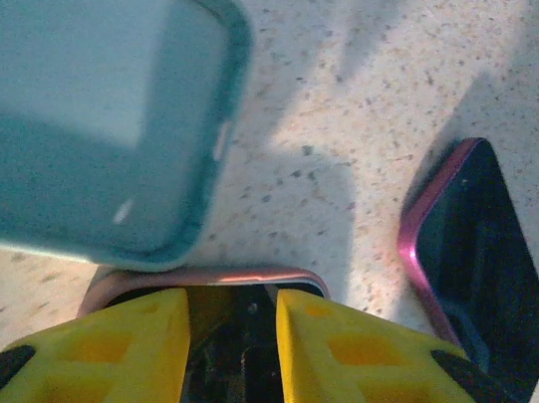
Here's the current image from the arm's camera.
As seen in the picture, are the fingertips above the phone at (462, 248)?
No.

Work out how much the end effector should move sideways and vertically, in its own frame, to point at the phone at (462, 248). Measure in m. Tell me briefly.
Shift 0.098 m right and 0.031 m down.

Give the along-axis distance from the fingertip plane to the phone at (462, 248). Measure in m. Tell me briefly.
Around 0.063 m forward.

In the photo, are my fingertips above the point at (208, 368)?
Yes.

